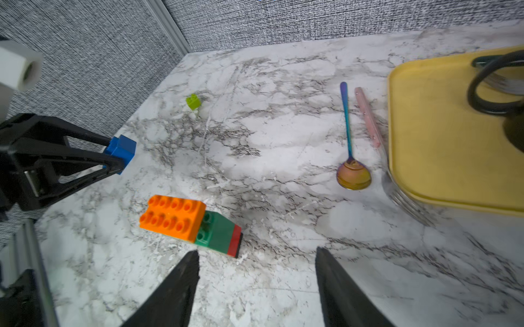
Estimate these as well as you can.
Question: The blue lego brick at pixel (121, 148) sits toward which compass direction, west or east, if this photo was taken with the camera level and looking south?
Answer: East

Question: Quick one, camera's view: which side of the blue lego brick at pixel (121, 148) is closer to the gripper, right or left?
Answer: Right

